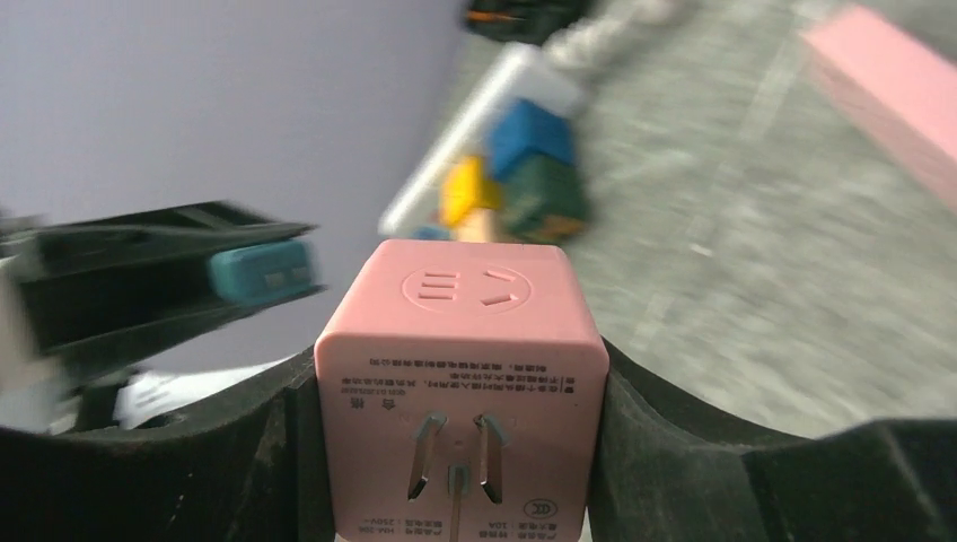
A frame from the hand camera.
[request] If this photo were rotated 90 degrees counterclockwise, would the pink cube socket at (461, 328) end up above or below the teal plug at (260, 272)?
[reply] above
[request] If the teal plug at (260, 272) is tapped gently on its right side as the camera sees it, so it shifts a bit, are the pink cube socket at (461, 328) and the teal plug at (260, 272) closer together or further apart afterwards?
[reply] further apart
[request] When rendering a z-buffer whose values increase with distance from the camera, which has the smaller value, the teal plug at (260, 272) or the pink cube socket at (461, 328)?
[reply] the pink cube socket
